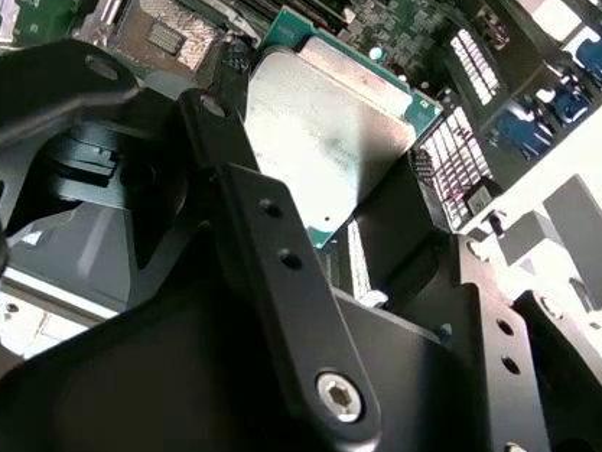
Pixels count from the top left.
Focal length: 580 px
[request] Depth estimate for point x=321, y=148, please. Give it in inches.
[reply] about 5.9 in
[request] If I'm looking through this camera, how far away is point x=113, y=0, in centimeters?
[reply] about 33.7 cm
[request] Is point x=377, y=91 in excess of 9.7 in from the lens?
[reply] no
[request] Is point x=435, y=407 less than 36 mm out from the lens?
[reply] no
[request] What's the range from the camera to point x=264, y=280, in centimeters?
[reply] about 7.8 cm
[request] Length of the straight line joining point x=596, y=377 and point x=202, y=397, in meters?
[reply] about 0.082 m
